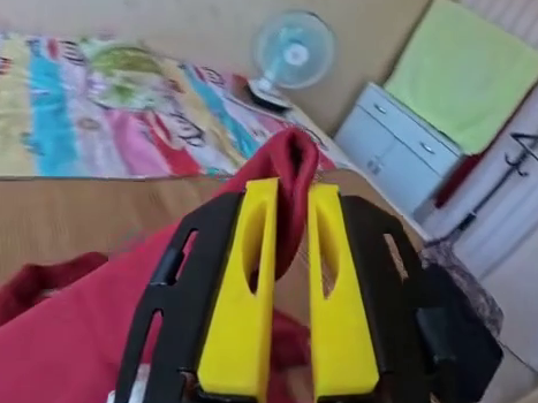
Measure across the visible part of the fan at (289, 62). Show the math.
Real span ~ 37.3 cm
Endpoints: (259, 32), (312, 84)
Span in pixels = sqrt((312 - 259)**2 + (84 - 32)**2) = 74 px
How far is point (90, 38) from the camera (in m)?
1.120
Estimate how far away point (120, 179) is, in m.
0.734
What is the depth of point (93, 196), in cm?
64.1
